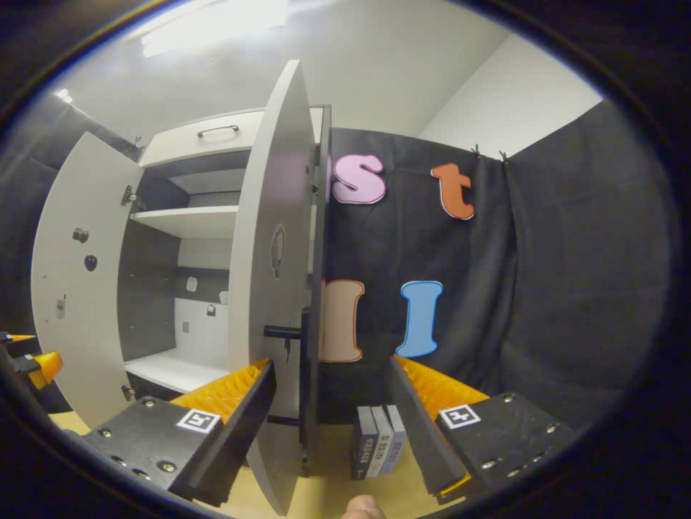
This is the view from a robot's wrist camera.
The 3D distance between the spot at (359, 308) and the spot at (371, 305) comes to 39 mm.
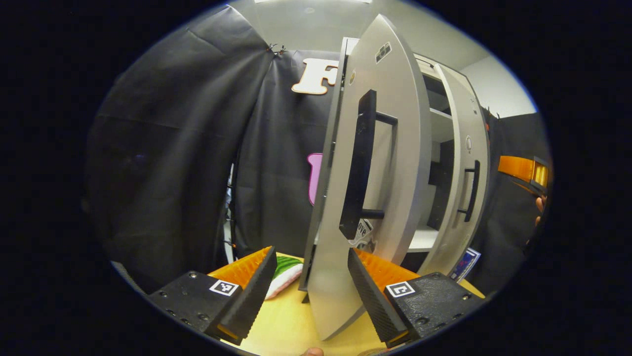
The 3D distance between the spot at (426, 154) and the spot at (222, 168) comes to 654 mm.
